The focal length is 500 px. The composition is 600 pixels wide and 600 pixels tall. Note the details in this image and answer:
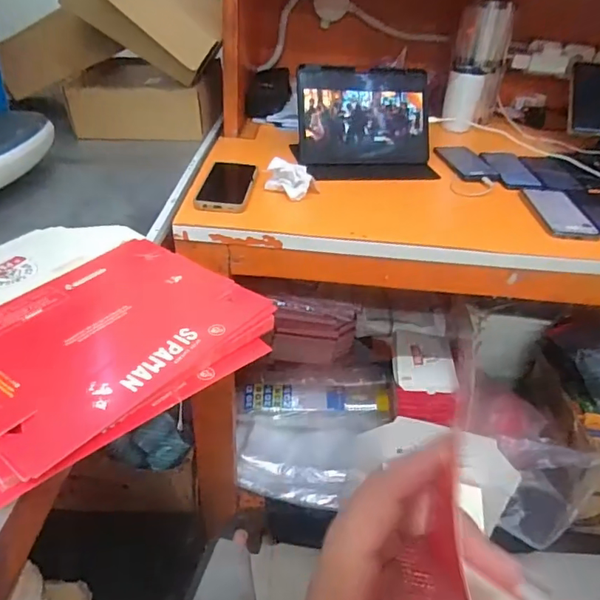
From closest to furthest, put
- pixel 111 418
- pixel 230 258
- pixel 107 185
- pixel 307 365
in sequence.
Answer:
pixel 111 418
pixel 230 258
pixel 107 185
pixel 307 365

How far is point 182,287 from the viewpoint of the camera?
565mm

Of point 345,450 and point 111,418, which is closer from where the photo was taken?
point 111,418

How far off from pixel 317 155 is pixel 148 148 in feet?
1.192

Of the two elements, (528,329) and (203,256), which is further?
(528,329)

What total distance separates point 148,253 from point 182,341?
17.7 cm

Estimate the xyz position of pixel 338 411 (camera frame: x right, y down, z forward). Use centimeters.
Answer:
(9.1, 26.2, 117.9)

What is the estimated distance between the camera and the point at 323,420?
1.177 meters

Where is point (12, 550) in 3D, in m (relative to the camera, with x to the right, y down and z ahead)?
(-0.229, 0.199, 0.401)

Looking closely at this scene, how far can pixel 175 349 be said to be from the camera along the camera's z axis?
18.99 inches

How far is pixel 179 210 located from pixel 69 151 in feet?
1.210

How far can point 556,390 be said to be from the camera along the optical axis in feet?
3.839

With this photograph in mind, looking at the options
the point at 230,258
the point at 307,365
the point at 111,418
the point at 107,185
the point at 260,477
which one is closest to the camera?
the point at 111,418

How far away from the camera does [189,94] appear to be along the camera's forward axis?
3.363ft

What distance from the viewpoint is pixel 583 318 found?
57.78 inches

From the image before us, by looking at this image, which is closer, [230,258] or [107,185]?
[230,258]

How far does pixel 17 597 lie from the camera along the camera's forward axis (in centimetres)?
41.8

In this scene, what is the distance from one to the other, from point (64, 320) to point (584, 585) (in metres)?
1.523

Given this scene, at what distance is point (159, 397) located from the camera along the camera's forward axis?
448 millimetres

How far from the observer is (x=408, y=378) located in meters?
0.913

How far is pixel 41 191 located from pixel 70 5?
0.343 metres

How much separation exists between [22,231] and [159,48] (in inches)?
16.55

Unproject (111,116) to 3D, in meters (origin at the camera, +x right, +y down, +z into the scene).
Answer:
(-0.372, -0.363, 0.996)
